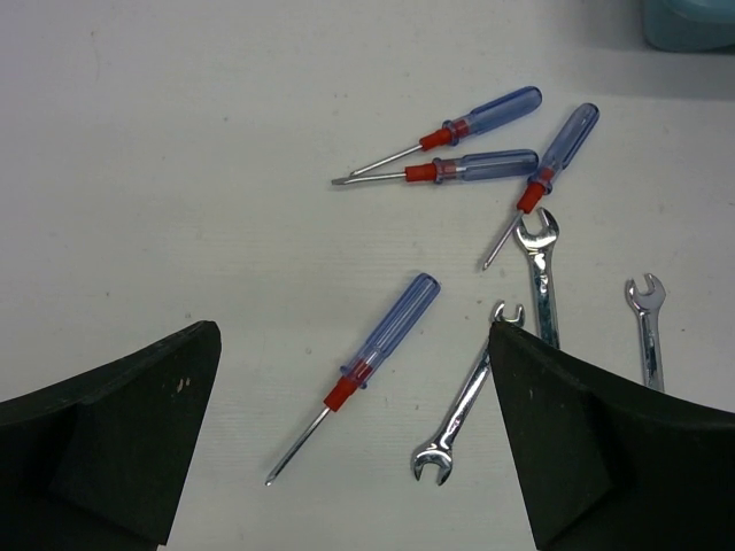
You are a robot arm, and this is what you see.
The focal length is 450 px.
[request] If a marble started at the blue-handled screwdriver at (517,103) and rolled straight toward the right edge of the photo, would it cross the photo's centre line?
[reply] no
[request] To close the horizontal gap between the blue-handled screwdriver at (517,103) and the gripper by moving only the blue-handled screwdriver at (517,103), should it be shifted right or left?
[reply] left
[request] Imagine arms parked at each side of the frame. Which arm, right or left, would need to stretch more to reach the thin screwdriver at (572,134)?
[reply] left
